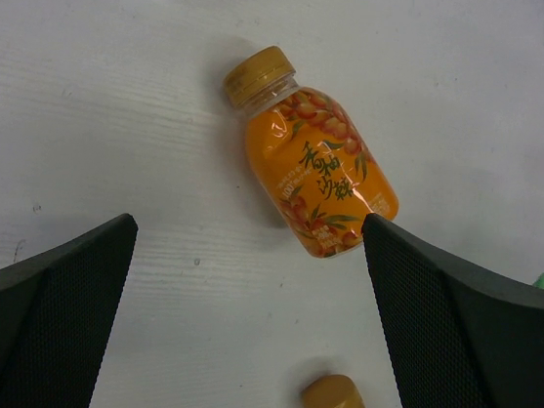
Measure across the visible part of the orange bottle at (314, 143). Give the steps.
Actual size ≈ 5.8 cm
Edges: (260, 179), (350, 121)
Size in pixels = √((350 - 260)² + (179 - 121)²) = 107 px
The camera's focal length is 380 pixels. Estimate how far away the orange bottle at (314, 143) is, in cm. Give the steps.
Distance = focal length · actual size / size in pixels = 380 · 5.8 / 107 = 20.6 cm
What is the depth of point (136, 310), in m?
0.218
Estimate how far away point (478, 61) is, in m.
0.345
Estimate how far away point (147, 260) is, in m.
0.219
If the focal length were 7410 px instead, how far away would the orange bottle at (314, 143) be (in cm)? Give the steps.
Distance = focal length · actual size / size in pixels = 7410 · 5.8 / 107 = 401.7 cm
